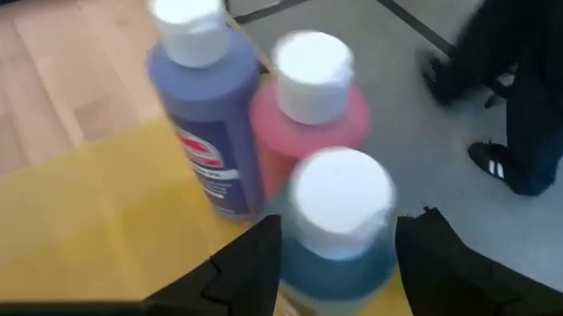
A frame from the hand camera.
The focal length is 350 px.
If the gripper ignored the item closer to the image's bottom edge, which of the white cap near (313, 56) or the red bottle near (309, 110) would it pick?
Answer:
the white cap
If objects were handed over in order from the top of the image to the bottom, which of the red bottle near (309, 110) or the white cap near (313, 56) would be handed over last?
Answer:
the red bottle
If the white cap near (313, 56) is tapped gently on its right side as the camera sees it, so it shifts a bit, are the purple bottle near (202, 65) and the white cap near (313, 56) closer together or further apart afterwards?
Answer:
closer together
